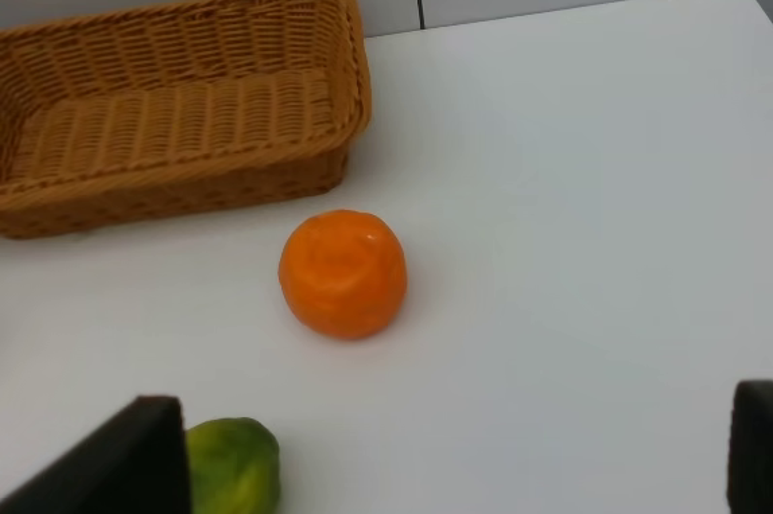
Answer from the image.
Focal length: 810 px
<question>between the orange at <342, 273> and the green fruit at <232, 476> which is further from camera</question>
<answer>The orange.</answer>
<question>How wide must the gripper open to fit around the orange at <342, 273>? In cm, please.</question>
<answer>7.2 centimeters.</answer>
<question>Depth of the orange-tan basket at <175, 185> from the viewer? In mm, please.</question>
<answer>510 millimeters.</answer>
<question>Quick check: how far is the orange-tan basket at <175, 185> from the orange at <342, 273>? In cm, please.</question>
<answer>14.0 centimeters.</answer>
